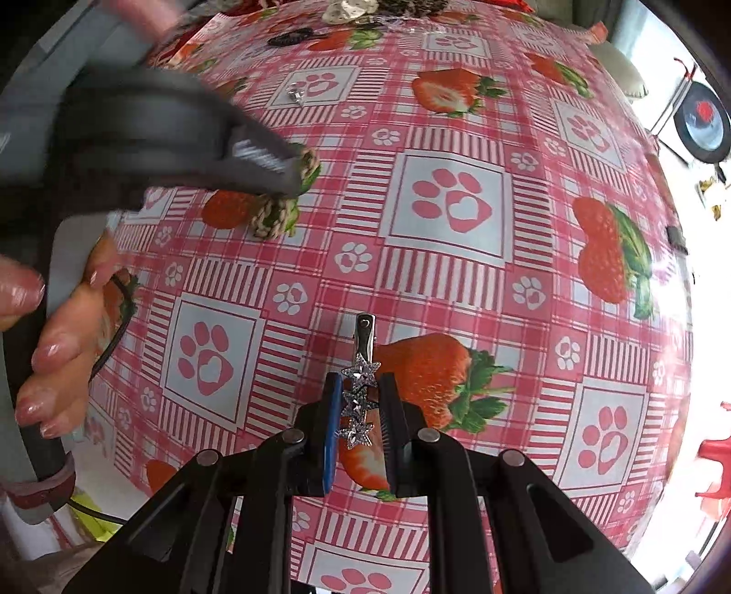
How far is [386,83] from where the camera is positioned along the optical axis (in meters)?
0.179

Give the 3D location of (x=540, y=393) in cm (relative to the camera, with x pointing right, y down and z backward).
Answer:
(9.4, 4.2, -11.8)

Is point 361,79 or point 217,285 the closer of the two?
point 217,285

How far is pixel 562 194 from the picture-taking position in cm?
13.7

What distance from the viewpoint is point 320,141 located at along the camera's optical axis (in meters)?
0.172

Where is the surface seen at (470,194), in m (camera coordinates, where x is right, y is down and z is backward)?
(0.066, -0.069, -0.146)

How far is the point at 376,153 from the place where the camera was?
16.2 centimetres

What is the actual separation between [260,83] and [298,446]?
0.318m

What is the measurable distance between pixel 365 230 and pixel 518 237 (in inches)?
3.46

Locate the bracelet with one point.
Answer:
(279,214)

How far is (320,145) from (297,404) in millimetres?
167

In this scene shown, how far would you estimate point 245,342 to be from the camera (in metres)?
0.149

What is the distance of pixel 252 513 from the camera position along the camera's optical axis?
45 millimetres

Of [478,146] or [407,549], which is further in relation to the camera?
[478,146]

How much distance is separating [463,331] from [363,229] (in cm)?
7.6

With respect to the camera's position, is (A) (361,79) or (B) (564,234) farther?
(A) (361,79)

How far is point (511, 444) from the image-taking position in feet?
0.380

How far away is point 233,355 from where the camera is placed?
14.9 centimetres
